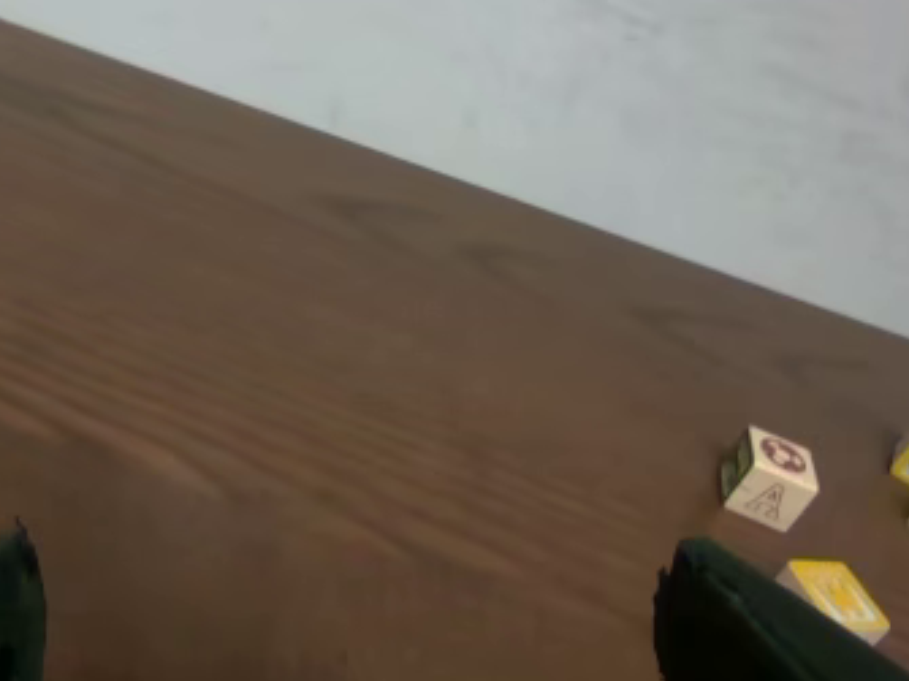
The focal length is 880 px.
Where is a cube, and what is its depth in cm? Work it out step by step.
Pixel: (766, 470)
Edges: (752, 516), (785, 441)
Size in pixels = √((785 − 752)² + (516 − 441)²) = 82 px
True size ≈ 3.7 cm
Depth = focal length × true size ÷ size in pixels = 880 × 3.7 ÷ 82 = 39.7 cm
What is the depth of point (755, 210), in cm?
60.1
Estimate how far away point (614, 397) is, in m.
0.454
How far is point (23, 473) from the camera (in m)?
0.302
